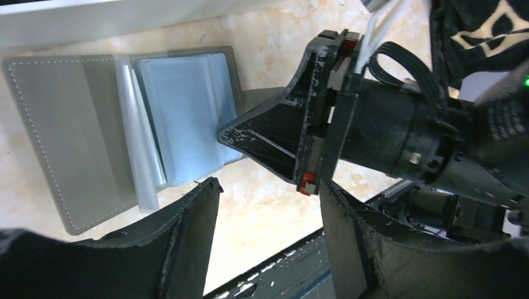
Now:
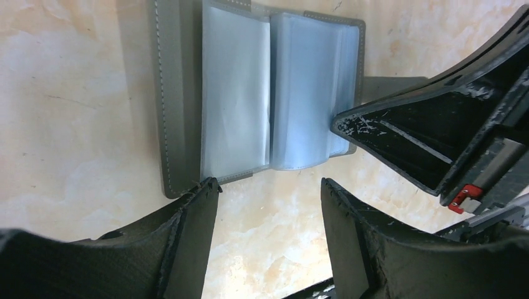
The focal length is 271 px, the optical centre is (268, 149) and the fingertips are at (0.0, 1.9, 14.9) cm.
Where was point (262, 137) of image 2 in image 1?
[154, 163]
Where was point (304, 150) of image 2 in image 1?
[194, 164]
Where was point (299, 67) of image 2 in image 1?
[169, 99]
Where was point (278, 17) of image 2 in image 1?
[139, 63]
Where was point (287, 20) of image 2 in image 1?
[147, 64]
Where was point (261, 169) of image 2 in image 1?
[160, 188]
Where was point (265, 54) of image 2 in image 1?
[137, 95]
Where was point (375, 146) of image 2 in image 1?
[251, 150]
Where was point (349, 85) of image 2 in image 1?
[228, 101]
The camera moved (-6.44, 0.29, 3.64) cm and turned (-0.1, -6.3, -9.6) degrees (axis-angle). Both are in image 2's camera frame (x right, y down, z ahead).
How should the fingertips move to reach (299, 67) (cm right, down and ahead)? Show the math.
Match in image 1: (169, 99)
Lens distortion: small
Without the rotation = (169, 99) rotated by (0.1, 6.3, 9.6) degrees = (211, 87)
Shift in x = 211 - 299 = -88 px
Pixels from centre = 211 - 268 = -57 px
Depth = (focal length · move right - pixels from centre · move ahead) / shift = (271 · (-6.44) - (-57) · 3.64) / (-88) = (-1745.24 - (-207.48)) / (-88) = -1537.76 / (-88) = 17.5 cm
Right of the camera = (x - centre x) · depth / focal length = (299 - 268) · 17.5 / 271 = 2.0 cm
Down from the camera = (y - centre y) · depth / focal length = (67 - 149) · 17.5 / 271 = -5.3 cm
Offset = (right, down, depth) - fingertips = (2.0, -5.3, 17.5) - (0.0, 1.9, 14.9) = (2.0, -7.2, 2.6) cm
Between the fingers? no
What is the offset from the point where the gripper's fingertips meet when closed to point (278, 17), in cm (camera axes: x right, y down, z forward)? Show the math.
Match in image 1: (139, 63)
Lens distortion: small
Without the rotation = (139, 63) rotated by (0.1, 6.3, 9.6) degrees = (189, 49)
Shift in x = 189 - 278 = -89 px
Pixels from centre = 189 - 268 = -79 px
Depth = (focal length · move right - pixels from centre · move ahead) / shift = (271 · (-6.44) - (-79) · 3.64) / (-89) = (-1745.24 - (-287.56)) / (-89) = -1457.68 / (-89) = 16.4 cm
Right of the camera = (x - centre x) · depth / focal length = (278 - 268) · 16.4 / 271 = 0.6 cm
Down from the camera = (y - centre y) · depth / focal length = (17 - 149) · 16.4 / 271 = -8.0 cm
Offset = (right, down, depth) - fingertips = (0.6, -8.0, 16.4) - (0.0, 1.9, 14.9) = (0.6, -9.9, 1.5) cm
Between the fingers? no
